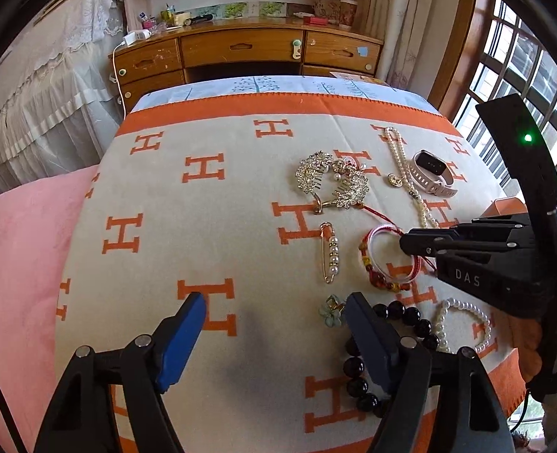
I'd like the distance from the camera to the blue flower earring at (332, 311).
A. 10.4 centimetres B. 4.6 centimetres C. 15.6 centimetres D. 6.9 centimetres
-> C. 15.6 centimetres
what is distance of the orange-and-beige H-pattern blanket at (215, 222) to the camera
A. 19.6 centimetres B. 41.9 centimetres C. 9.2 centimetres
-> A. 19.6 centimetres
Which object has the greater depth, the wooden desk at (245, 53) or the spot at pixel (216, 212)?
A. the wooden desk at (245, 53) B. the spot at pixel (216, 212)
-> A. the wooden desk at (245, 53)
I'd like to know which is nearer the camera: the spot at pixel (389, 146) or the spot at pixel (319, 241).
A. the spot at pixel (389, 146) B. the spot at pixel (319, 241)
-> B. the spot at pixel (319, 241)
